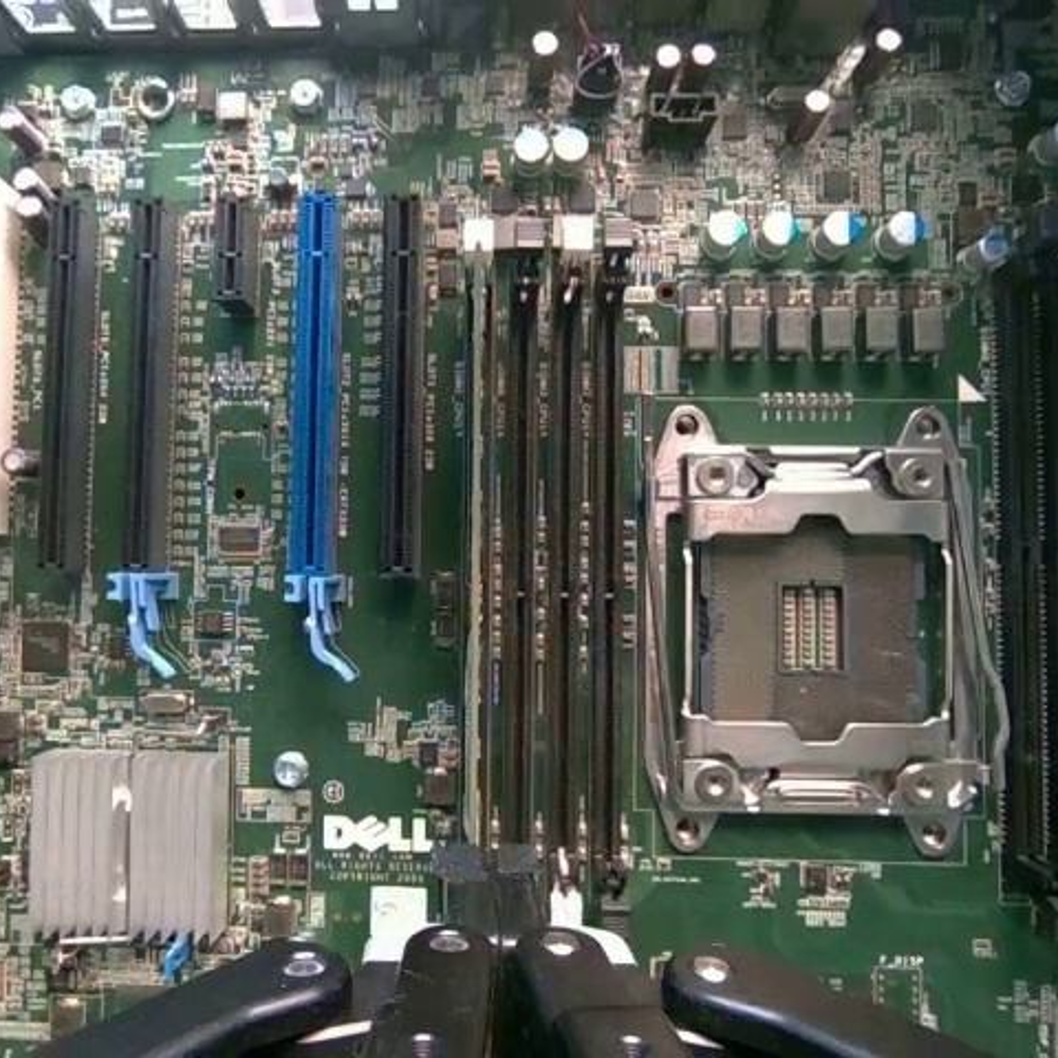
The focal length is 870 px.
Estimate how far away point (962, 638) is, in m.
0.199
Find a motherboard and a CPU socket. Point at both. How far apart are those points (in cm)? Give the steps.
Motherboard: pixel (430, 463), depth ≈ 21.0 cm
CPU socket: pixel (807, 622), depth ≈ 20.1 cm
Offset in the image plane ≈ 9.6 cm
Depth offset = 21.0 - 20.1 = 0.9 cm
Total distance = sqrt(offset in the image plane^2 + depth offset^2) = sqrt(9.6^2 + 0.9^2) = 9.6 cm
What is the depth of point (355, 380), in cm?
21.3
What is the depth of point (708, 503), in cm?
19.8
